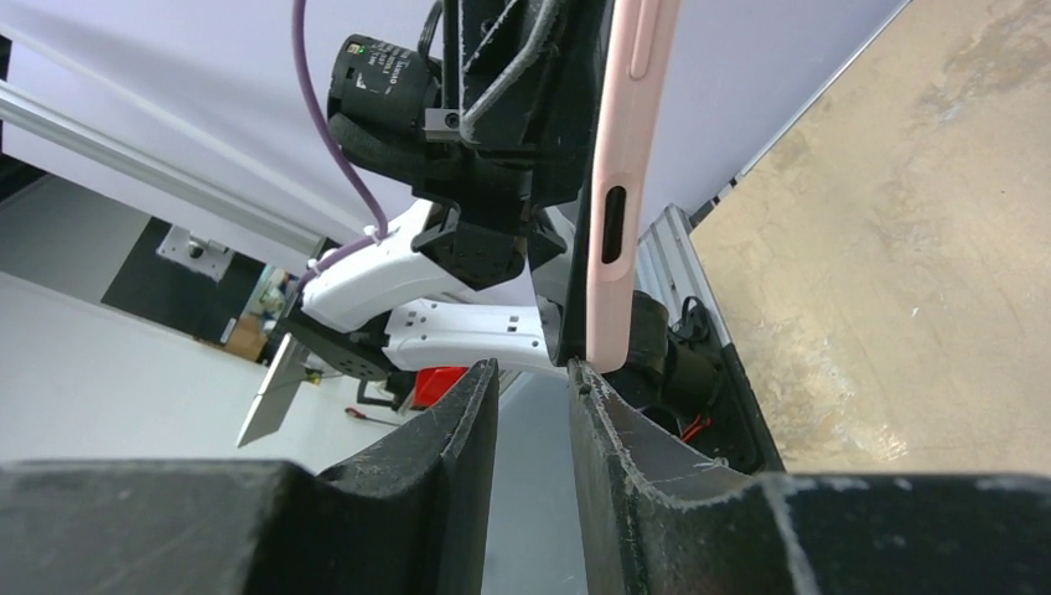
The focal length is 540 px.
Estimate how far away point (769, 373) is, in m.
0.475
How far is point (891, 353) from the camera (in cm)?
38.4
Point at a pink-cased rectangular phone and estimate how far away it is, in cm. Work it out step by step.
Pixel: (622, 205)
Endpoints: (591, 179), (642, 186)
Apparent size = √((642 - 591)² + (186 - 179)²) = 51 px
Real size ≈ 1.1 cm
Depth = focal length · real size / apparent size = 540 · 1.1 / 51 = 11.6 cm
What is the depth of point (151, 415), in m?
2.358
